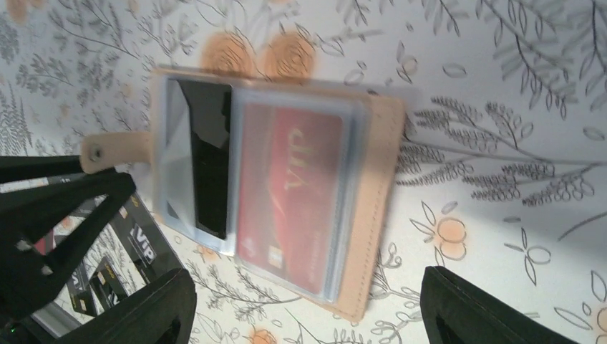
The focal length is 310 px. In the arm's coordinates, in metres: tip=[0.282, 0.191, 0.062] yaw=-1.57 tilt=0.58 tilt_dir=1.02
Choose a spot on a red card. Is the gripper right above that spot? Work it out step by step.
Red card: at (291, 136)
Going straight down, the gripper lands at: (363, 237)
Offset right in the picture ≈ -0.032 m
Offset up in the picture ≈ 0.044 m
Picture right, in the arm's axes = (cos(yaw), sin(yaw)) = (cos(-1.57), sin(-1.57)) = (0.001, -1.000)
Picture up, in the arm's axes = (-sin(yaw), cos(yaw)) = (1.000, 0.001)
Move = offset right × picture right + offset up × picture up = -0.032 × (0.001, -1.000) + 0.044 × (1.000, 0.001) = (0.044, 0.032) m
Target = tip + move = (0.282, 0.191) + (0.044, 0.032) = (0.326, 0.223) m
Length of the move = √(0.044² + 0.032²) = 0.054 m
Lined up (within 0.02 m)? 0.054 ≥ 0.02, so no
